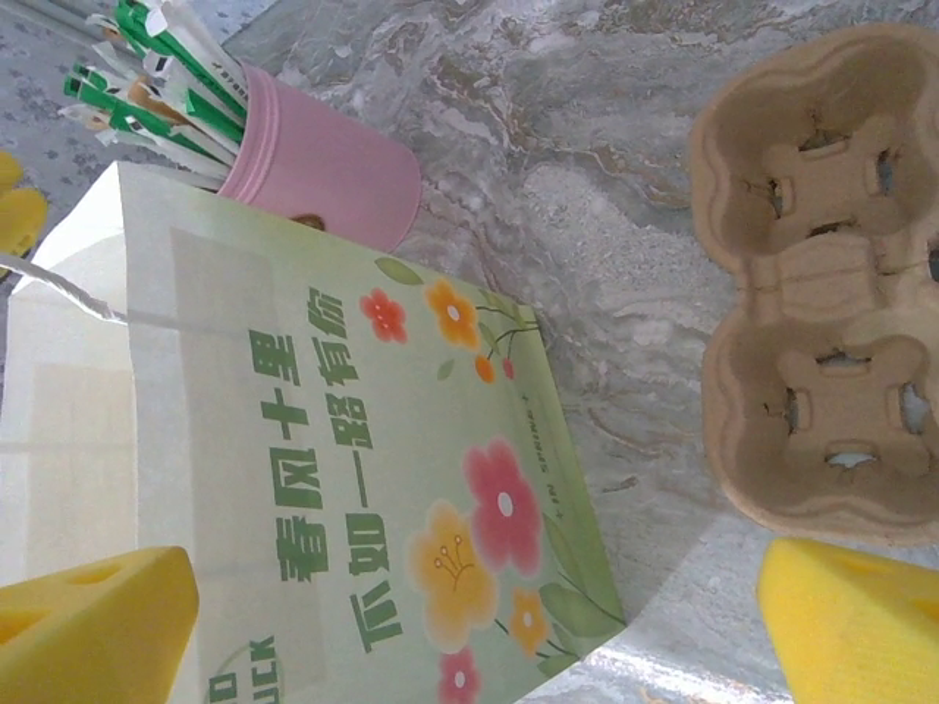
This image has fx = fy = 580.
Q: If the goal is to get the brown cup carrier at (816, 147) farther from the photo's vertical midline, should I tap its right or left side?
A: left
Q: Of the two sideways gaps around the bag at (320, 414), is the gap to the left border the larger one?
A: no
